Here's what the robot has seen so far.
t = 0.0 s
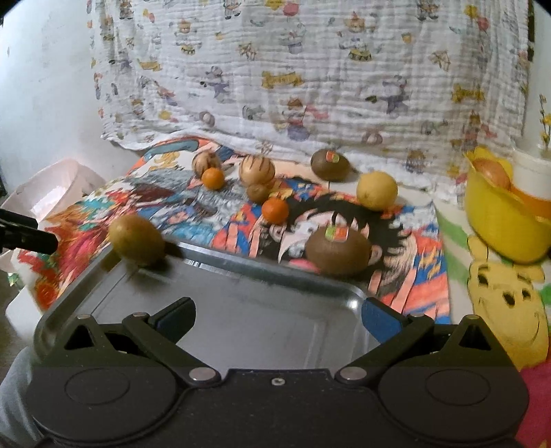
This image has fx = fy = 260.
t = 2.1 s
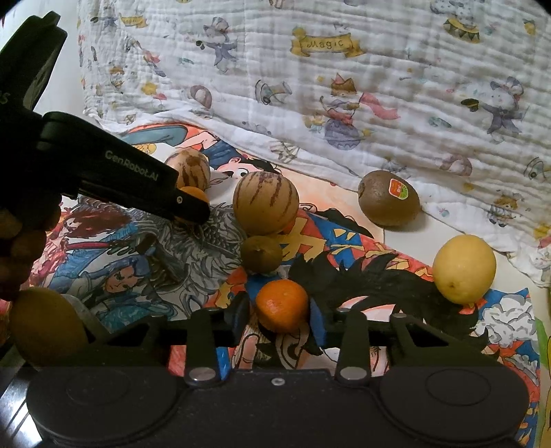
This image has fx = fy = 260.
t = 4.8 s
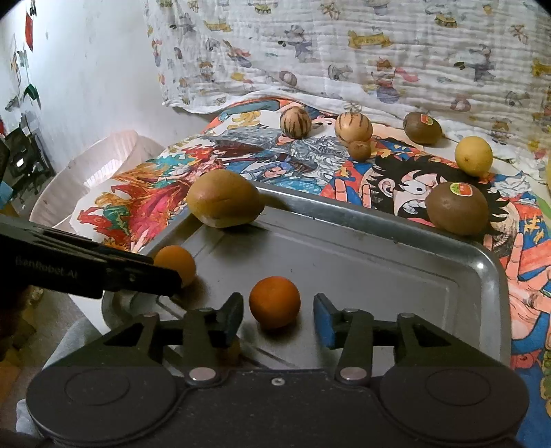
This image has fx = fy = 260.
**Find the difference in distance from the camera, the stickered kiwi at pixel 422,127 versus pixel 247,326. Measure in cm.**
14.0

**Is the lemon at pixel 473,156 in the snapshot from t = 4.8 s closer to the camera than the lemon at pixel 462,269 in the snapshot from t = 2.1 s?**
no

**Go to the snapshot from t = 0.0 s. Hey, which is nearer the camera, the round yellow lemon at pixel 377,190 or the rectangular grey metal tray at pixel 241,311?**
rectangular grey metal tray

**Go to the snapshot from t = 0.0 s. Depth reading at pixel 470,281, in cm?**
23.1

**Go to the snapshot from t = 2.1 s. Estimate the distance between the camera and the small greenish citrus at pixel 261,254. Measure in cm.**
17.5

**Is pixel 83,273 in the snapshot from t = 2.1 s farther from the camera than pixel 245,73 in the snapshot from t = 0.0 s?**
no

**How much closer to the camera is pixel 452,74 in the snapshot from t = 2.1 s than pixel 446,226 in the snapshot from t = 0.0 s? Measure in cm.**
16.1

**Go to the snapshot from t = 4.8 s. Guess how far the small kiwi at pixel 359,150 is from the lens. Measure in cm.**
29.5

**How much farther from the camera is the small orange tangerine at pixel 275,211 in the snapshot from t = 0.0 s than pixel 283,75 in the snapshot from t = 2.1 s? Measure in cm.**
7.7

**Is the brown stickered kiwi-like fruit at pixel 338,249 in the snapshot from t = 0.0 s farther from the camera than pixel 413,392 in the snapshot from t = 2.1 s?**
yes

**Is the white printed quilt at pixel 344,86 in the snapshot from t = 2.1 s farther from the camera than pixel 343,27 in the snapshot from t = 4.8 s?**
no

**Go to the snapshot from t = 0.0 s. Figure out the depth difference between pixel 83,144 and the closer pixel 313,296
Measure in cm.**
45.3

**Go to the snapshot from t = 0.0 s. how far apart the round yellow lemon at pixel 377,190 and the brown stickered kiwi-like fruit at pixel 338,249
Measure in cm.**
13.7

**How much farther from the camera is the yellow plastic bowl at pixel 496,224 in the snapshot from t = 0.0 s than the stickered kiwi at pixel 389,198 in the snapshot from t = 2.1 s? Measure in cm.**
3.5

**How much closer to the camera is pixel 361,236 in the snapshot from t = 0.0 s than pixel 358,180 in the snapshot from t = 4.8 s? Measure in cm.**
4.8

